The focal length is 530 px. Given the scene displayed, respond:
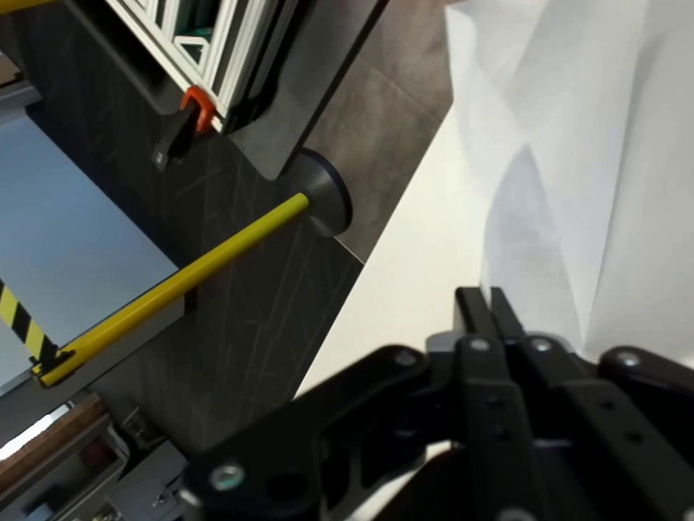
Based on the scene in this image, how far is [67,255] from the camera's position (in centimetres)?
310.0

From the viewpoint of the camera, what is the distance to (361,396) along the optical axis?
0.105 metres

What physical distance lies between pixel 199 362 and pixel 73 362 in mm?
3167

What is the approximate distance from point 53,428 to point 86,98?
5.559 m

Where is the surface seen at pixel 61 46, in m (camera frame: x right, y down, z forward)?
(-1.508, -1.132, 2.920)

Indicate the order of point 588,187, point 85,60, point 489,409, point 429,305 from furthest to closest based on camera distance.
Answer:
1. point 85,60
2. point 429,305
3. point 588,187
4. point 489,409

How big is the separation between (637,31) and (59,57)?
3.393 metres

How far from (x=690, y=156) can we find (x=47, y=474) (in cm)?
821.2

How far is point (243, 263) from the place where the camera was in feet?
9.565

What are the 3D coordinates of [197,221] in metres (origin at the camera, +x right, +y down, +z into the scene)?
(-0.809, -0.214, 2.949)

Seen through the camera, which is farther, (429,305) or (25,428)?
(25,428)

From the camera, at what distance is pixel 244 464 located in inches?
3.49

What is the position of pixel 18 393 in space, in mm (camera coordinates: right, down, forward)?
(-1549, 629, 2617)

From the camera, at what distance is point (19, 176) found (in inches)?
128.29

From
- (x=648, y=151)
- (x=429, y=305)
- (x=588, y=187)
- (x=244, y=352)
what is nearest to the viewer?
(x=648, y=151)

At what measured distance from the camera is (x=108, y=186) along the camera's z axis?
3.390 metres

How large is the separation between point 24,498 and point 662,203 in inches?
320.47

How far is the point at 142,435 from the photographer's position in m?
7.312

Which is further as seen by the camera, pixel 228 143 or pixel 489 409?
pixel 228 143

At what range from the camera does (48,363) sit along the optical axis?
1.399 m

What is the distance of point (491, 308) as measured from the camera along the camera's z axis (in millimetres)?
149

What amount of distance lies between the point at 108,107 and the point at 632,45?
3.095 meters
